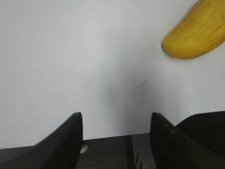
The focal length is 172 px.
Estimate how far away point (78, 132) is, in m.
0.105
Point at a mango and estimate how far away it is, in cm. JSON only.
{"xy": [195, 33], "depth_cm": 21.9}
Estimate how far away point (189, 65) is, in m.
0.272
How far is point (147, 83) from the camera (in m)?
0.271
